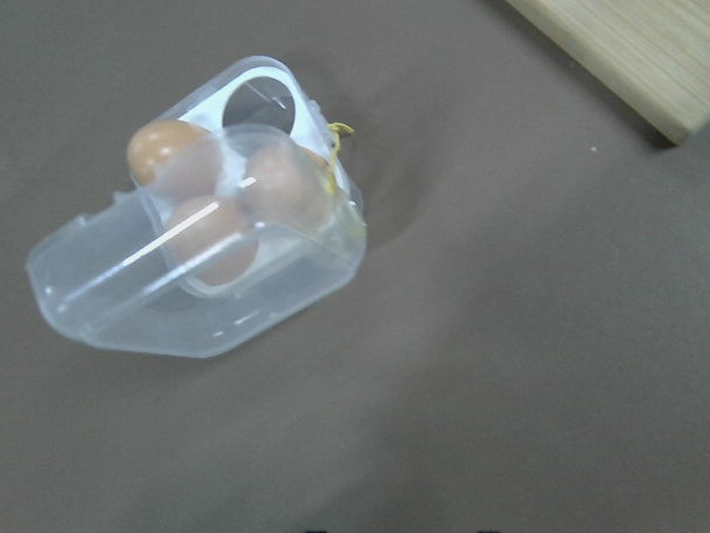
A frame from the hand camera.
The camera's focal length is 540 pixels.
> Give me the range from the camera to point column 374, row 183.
Approx. 28.4 centimeters
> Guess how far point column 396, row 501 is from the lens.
Approx. 26.2 centimeters
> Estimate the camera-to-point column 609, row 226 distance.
Approx. 24.9 centimeters
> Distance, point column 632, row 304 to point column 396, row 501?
Approx. 14.5 centimeters
